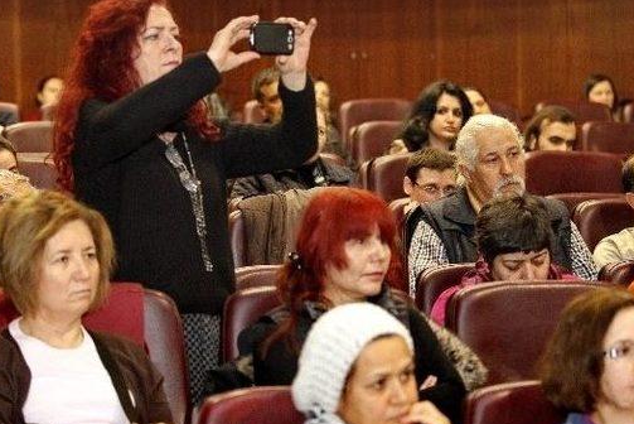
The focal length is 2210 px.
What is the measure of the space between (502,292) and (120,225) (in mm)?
795

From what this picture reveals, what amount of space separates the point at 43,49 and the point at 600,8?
3646 millimetres

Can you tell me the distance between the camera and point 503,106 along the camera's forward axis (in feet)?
37.5

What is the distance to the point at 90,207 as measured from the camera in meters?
4.54

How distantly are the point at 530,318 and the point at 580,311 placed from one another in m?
0.76

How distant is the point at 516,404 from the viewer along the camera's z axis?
378 cm

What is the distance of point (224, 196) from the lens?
15.3ft

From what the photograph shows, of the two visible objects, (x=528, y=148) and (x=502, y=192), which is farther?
(x=528, y=148)

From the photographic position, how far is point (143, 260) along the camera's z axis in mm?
4545

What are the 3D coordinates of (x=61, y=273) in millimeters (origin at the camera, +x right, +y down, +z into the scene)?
(-456, 109, 3943)

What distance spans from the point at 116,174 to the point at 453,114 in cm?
372

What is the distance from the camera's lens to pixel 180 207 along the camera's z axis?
4.54m

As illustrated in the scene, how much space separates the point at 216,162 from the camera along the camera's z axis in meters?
4.67

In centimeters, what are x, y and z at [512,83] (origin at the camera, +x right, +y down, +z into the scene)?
(126, -82, 1420)

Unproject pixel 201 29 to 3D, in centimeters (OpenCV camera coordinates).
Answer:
(-70, -110, 1339)

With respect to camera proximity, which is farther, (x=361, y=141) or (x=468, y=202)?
(x=361, y=141)

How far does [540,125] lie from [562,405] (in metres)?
5.24

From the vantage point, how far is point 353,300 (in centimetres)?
411

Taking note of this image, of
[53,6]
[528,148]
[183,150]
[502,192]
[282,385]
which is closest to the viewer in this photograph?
[282,385]

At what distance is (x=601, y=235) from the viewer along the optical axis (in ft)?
21.4

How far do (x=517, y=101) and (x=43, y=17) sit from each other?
3.15 metres

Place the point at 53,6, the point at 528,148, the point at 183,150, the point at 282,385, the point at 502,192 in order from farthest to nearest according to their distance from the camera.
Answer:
the point at 53,6, the point at 528,148, the point at 502,192, the point at 183,150, the point at 282,385

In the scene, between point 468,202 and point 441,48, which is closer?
point 468,202
